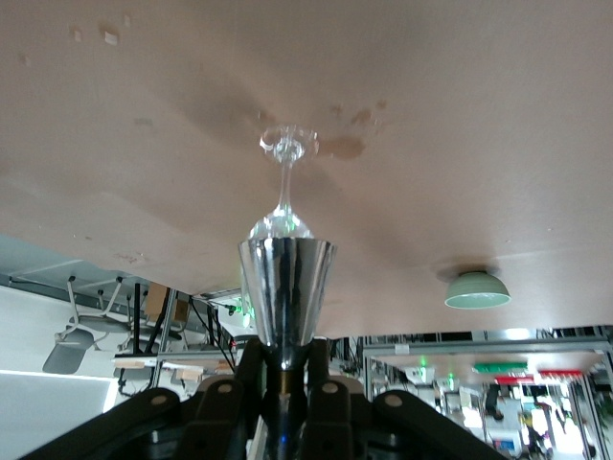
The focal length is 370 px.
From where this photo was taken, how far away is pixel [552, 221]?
58.1 centimeters.
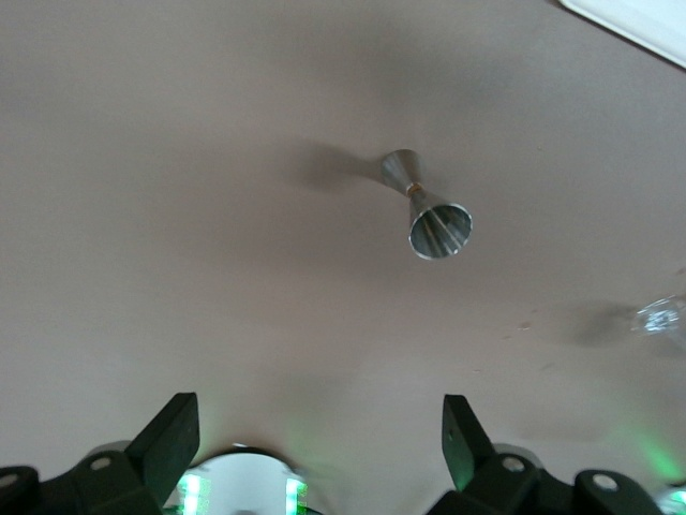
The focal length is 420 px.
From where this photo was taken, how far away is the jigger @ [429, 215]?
31.0 centimeters.
